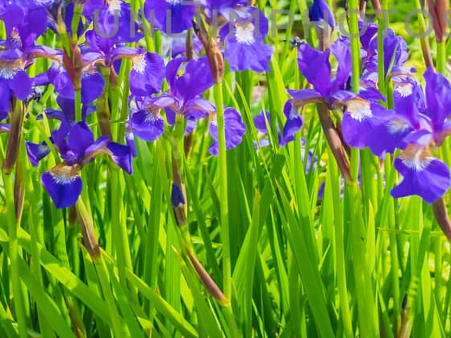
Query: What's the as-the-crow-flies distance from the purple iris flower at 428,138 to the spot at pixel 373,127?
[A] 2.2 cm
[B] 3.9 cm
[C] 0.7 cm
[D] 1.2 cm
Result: [B]
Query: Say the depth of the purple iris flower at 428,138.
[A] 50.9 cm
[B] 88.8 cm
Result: [B]
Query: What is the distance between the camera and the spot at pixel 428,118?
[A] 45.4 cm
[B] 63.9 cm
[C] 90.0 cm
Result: [C]
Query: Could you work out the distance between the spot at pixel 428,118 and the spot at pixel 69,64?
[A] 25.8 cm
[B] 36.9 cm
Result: [A]
